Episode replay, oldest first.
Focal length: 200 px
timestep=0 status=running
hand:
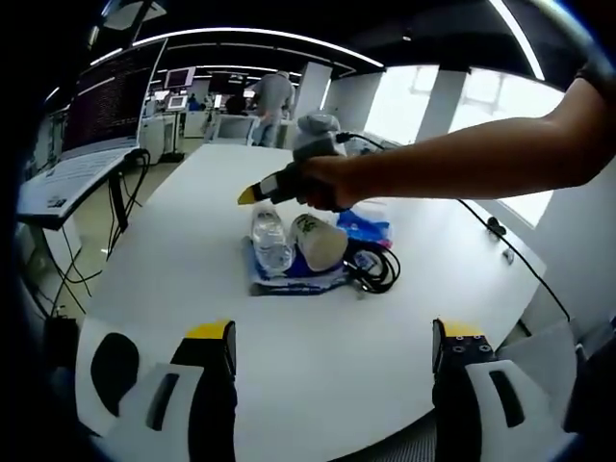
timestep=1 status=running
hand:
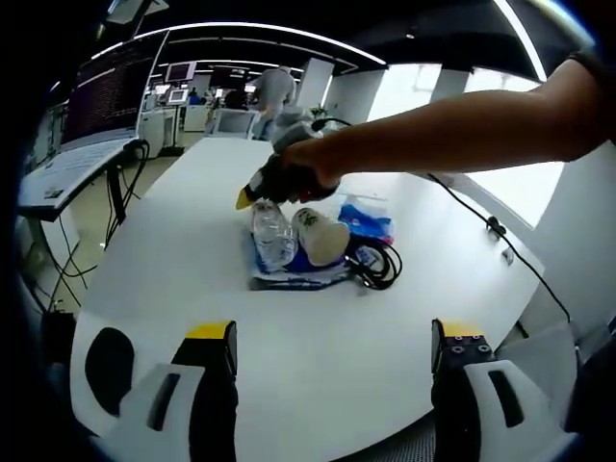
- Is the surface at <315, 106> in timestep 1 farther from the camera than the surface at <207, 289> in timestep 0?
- Yes
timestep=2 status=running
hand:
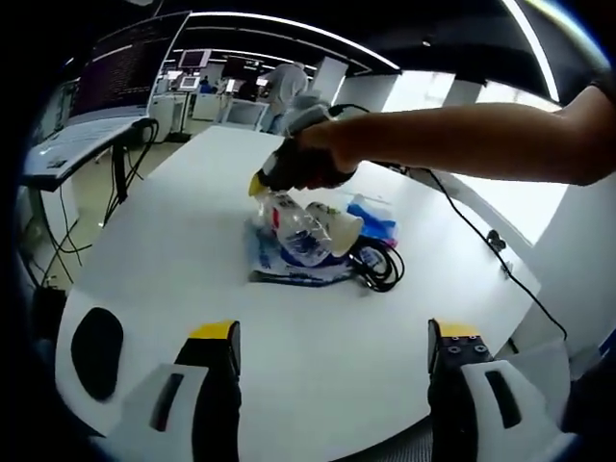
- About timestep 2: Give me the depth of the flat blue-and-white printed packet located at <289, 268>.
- Approximately 27.3 cm
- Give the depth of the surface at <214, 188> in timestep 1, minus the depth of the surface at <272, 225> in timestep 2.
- 13.3 cm
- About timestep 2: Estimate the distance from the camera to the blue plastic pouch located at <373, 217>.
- Approximately 44.1 cm
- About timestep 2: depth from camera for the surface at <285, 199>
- Approximately 29.8 cm
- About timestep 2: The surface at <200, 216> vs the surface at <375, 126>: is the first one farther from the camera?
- Yes
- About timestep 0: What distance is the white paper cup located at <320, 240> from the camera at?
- Approximately 28.4 cm
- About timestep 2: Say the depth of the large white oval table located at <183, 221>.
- Approximately 26.8 cm
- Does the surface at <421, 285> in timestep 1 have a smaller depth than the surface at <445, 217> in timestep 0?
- Yes
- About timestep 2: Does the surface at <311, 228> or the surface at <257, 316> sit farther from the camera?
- The surface at <311, 228>
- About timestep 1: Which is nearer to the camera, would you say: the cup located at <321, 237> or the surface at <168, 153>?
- The cup located at <321, 237>
